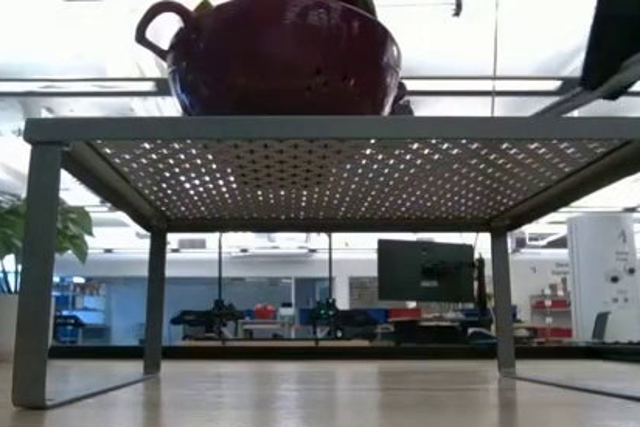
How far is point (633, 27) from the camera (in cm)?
24.5
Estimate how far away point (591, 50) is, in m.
0.27
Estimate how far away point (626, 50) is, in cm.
25.1
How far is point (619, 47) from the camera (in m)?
0.25
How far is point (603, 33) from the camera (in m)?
0.26
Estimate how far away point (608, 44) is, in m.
0.26
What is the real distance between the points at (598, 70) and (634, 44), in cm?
1.8
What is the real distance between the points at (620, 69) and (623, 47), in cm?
1.2
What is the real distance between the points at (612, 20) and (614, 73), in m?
0.03
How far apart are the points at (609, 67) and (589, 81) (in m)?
0.01
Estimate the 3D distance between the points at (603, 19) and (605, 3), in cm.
0.7
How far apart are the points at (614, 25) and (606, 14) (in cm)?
0.8
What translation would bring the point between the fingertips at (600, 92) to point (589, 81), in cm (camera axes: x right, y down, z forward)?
-0.8, -0.5, -0.3
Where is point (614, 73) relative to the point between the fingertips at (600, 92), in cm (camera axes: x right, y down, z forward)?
0.0, -0.5, -1.2
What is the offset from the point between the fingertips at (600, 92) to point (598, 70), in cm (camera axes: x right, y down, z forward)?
-0.6, -0.8, -0.9
